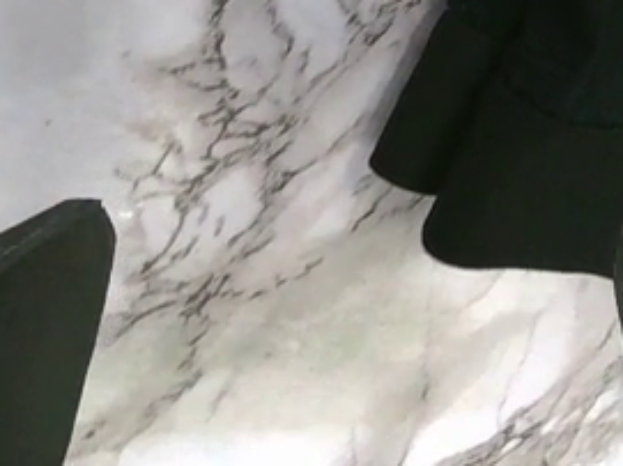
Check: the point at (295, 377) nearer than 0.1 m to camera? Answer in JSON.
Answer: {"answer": false}
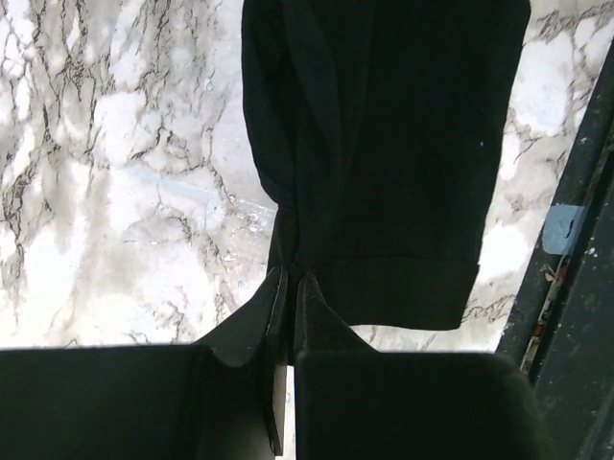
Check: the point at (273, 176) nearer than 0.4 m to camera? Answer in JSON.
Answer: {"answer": true}
